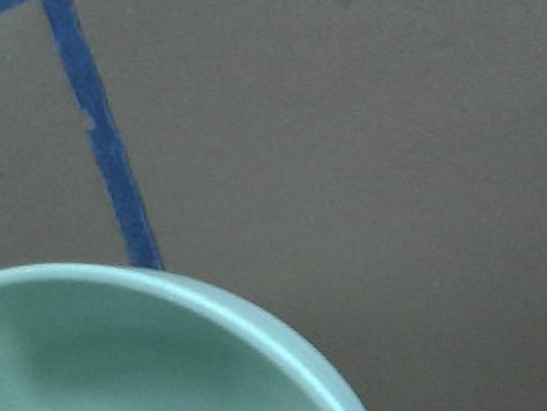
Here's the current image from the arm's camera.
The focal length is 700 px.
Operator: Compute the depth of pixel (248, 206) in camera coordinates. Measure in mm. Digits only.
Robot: 195
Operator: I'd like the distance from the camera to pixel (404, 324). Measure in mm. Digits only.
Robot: 183
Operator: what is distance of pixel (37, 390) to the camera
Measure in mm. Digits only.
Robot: 189
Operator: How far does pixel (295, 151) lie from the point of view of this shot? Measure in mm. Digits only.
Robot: 189
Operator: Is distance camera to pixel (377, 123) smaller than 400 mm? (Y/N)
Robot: Y
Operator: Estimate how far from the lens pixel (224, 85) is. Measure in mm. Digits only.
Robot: 193
